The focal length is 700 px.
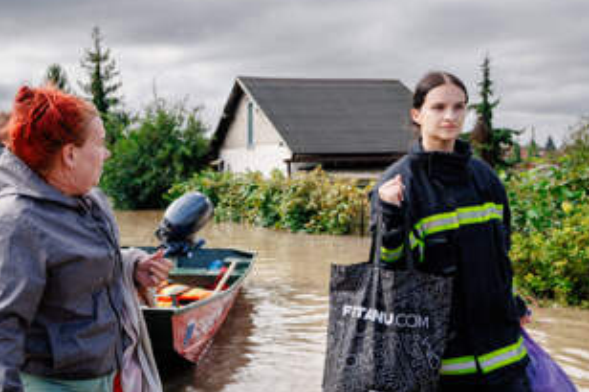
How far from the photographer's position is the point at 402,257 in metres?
2.81

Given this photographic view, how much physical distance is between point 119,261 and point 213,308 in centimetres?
380

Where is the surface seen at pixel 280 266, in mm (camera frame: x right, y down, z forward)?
(-288, 1368, 13574)

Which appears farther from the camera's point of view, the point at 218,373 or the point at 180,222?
the point at 218,373

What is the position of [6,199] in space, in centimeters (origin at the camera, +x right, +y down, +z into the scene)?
(-88, 1, 207)

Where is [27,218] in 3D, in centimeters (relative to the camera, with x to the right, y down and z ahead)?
(-80, 7, 203)

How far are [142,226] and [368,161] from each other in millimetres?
10026

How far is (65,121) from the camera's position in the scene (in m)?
2.16

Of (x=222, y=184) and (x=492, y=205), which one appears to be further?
(x=222, y=184)

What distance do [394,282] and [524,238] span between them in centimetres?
793

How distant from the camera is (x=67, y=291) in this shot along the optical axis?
2088 mm

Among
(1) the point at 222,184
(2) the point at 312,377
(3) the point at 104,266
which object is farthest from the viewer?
(1) the point at 222,184

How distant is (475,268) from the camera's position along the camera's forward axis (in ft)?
9.26

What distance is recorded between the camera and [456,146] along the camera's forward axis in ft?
9.85

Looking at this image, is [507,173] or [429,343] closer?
[429,343]

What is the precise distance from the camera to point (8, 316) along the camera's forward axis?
1947 mm

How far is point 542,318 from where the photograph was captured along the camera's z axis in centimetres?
868

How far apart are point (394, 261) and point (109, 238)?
114 cm

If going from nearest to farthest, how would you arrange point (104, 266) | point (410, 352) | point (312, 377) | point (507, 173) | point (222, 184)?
point (104, 266) → point (410, 352) → point (312, 377) → point (507, 173) → point (222, 184)

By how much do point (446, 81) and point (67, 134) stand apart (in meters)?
1.54

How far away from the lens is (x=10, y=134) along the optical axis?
215 centimetres

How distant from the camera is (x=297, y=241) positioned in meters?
18.1

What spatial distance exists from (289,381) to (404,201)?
12.3 ft
